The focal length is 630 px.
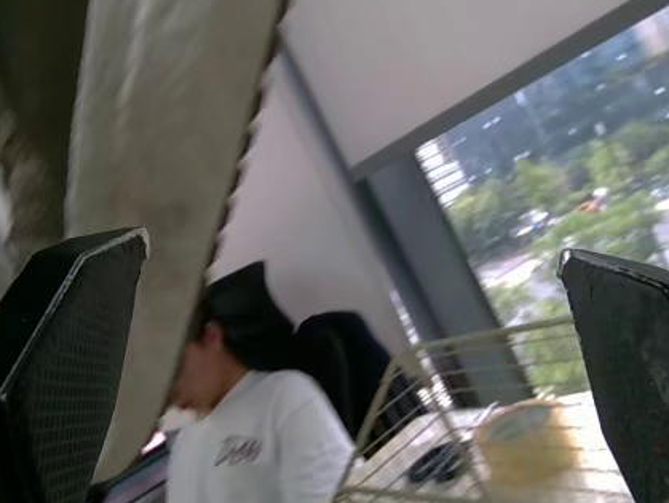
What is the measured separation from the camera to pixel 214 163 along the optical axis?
13.2cm

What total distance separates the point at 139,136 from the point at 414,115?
2.955ft

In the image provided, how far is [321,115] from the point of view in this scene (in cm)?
105.7

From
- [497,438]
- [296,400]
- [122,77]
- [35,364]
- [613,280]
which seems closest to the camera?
[35,364]

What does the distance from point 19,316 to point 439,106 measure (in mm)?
946

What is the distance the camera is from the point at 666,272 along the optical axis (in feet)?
0.274

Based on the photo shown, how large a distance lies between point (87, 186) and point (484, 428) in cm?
61.2

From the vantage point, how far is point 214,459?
2.992ft

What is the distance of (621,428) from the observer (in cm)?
8.7

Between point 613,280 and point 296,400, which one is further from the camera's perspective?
point 296,400

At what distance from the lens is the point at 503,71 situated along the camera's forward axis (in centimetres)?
89.8

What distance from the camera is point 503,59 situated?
89.3 centimetres

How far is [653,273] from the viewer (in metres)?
0.083

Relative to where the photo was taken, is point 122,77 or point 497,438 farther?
point 497,438

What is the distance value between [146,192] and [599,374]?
9.2cm

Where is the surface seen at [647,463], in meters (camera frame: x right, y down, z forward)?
(0.040, 0.027, 0.081)

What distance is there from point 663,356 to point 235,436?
0.893 m

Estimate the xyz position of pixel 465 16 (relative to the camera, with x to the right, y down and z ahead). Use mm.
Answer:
(188, -341, 896)

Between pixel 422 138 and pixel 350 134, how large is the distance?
133 millimetres

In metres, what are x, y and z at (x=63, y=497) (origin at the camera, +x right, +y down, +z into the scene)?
(-0.031, 0.028, 0.071)

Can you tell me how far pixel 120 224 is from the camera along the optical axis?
5.10 inches

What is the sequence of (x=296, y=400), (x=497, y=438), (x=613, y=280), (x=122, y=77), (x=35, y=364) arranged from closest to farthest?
(x=35, y=364), (x=613, y=280), (x=122, y=77), (x=497, y=438), (x=296, y=400)
